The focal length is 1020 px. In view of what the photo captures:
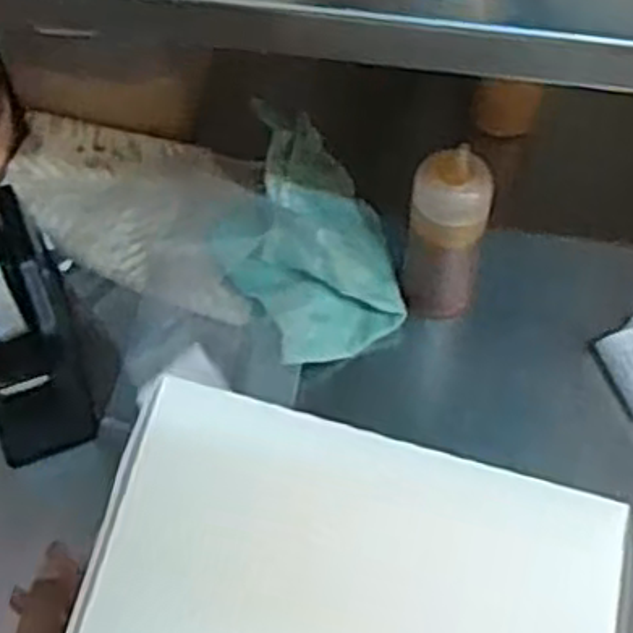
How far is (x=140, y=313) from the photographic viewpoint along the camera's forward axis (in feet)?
2.202

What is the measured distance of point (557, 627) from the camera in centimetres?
37.8

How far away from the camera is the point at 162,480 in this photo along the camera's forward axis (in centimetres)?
37.6

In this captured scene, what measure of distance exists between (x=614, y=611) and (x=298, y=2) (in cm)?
29.2

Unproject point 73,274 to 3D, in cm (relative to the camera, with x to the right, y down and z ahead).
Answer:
(-16.3, -2.9, 67.4)

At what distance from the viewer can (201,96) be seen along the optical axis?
73.5cm

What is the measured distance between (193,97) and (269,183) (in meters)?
0.119

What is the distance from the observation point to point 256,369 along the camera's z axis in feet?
2.111

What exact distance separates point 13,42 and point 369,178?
1.029ft

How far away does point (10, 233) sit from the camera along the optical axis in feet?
2.074

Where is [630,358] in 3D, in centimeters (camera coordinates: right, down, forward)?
(19.5, 2.4, 64.5)

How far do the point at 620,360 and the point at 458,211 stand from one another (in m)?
0.146

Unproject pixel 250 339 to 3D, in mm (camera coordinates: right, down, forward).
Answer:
(-43, 13, 651)

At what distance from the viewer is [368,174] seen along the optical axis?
839 millimetres

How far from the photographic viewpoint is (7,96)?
0.685 meters

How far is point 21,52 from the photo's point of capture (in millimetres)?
664

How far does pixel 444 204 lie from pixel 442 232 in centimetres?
2.3
